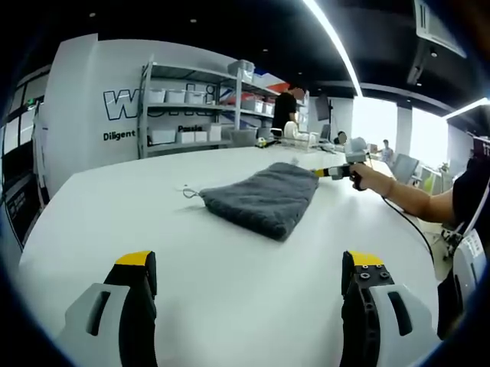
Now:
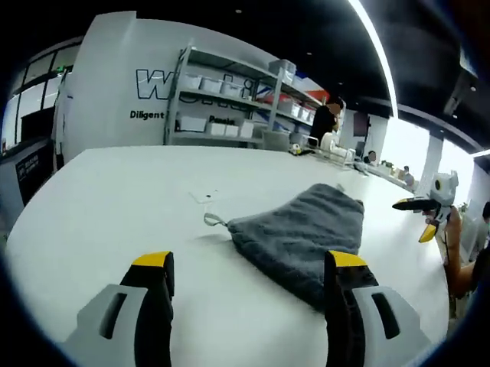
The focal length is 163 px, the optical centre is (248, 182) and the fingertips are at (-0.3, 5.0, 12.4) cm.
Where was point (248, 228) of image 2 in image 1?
[213, 193]
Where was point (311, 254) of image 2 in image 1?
[260, 203]
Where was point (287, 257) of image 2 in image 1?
[242, 206]
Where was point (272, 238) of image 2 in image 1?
[231, 196]
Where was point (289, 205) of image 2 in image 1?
[248, 179]
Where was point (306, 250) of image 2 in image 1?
[257, 200]
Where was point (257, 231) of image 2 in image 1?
[220, 194]
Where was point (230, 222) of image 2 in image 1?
[201, 191]
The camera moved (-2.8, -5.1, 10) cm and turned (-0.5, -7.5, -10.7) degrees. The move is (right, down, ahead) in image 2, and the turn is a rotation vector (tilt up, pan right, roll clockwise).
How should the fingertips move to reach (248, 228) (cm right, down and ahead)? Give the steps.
Same point in image 1: (213, 193)
Lens distortion: small
With the camera's turn undone = (213, 193) rotated by (0.5, 7.5, 10.7) degrees = (233, 187)
Shift in y = 187 - 228 = -41 px
Pixels from centre = 187 - 182 = 5 px
Depth = (focal length * move down - pixels from centre * move ahead) / shift = (163 * (-5.1) - 5 * 10) / (-41) = (-831.3 - 50) / (-41) = -881.3 / (-41) = 21.5 cm
Right of the camera = (x - centre x) * depth / focal length = (248 - 248) * 21.5 / 163 = 0.0 cm
Down from the camera = (y - centre y) * depth / focal length = (228 - 182) * 21.5 / 163 = 6.1 cm
From the fingertips = (right, down, depth) - fingertips = (0.0, 6.1, 21.5) - (-0.3, 5.0, 12.4) = (0.3, 1.1, 9.1) cm
Is that point where the fingertips would close? no
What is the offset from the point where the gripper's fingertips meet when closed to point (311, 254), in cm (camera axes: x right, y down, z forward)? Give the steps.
Same point in image 1: (260, 203)
Lens distortion: too large to triangulate
Depth ~ 18.4 cm
Right of the camera ~ 8.2 cm
Down from the camera ~ 9.3 cm
From the fingertips = (right, down, depth) - fingertips = (8.2, 9.3, 18.4) - (-0.3, 5.0, 12.4) = (8.5, 4.3, 6.0) cm
Is that point where the fingertips would close? no
